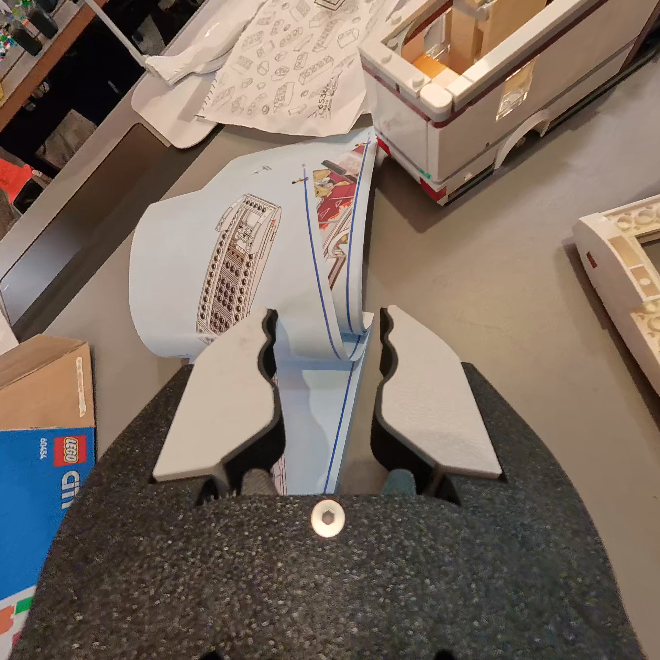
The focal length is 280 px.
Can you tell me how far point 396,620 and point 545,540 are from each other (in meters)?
0.032

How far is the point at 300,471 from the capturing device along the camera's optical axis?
0.515 ft

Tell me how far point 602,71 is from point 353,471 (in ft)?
0.809

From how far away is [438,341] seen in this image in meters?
0.101

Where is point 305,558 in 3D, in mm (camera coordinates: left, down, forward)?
(4, 37, 45)

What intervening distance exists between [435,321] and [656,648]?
148 millimetres

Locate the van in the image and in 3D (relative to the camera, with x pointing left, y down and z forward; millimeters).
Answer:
(482, 107), at (-67, -98, 122)

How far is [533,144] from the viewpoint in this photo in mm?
165

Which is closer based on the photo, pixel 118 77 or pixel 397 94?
pixel 397 94

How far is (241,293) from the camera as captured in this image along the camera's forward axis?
0.501ft

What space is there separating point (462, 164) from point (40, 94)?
67.24 inches

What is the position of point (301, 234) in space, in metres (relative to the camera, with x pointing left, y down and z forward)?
(0.015, -0.052, 0.150)

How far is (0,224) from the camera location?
2305 mm

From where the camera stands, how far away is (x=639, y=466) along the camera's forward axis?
0.383 ft

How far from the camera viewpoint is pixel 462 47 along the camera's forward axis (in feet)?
0.473

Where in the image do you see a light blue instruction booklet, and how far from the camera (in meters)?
(214, 250), 0.163 meters

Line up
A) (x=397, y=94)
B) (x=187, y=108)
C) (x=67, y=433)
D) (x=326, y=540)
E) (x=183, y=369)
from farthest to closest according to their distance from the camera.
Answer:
(x=187, y=108)
(x=67, y=433)
(x=397, y=94)
(x=183, y=369)
(x=326, y=540)

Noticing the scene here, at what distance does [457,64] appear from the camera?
15.3 centimetres

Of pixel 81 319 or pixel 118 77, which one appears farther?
pixel 118 77
